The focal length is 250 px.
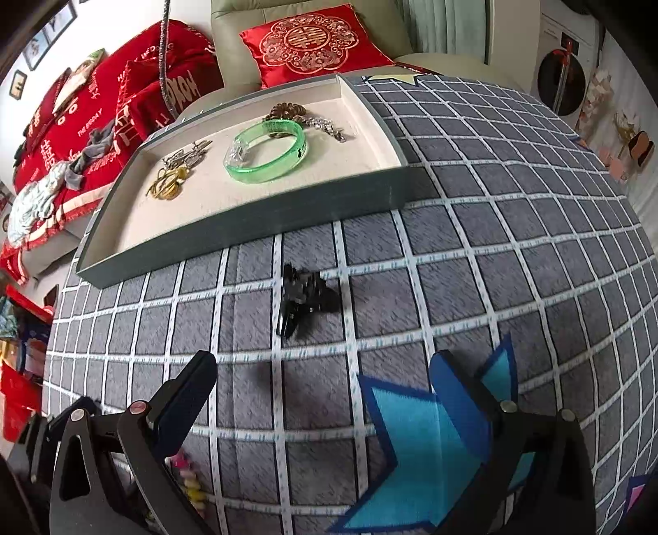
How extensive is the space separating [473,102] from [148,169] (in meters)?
0.45

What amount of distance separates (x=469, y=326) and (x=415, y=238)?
0.204ft

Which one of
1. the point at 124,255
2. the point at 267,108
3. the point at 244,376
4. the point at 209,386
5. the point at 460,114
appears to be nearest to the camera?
the point at 209,386

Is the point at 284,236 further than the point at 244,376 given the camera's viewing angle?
Yes

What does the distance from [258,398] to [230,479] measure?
0.172ft

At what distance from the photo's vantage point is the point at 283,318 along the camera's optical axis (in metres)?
0.13

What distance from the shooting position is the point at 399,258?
14.2 centimetres

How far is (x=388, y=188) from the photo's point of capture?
0.14 m

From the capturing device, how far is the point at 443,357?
0.10 metres

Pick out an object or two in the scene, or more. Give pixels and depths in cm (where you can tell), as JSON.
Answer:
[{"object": "silver chain", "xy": [329, 125]}, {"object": "green armchair", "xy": [230, 37]}, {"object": "red embroidered cushion", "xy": [312, 45]}, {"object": "green bangle", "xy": [267, 150]}, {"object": "grey jewelry tray", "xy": [246, 230], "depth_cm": 15.4}]

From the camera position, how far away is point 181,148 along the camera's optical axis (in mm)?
273

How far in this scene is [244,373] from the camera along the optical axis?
12.6 centimetres

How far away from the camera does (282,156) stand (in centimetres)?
17.7

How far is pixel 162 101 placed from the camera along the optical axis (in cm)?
56.5

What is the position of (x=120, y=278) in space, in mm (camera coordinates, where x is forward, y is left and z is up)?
(173, 180, 2)

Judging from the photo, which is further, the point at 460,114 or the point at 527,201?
the point at 460,114

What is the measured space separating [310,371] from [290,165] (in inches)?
6.05

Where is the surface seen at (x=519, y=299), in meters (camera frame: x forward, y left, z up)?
(0.116, -0.116, -0.011)
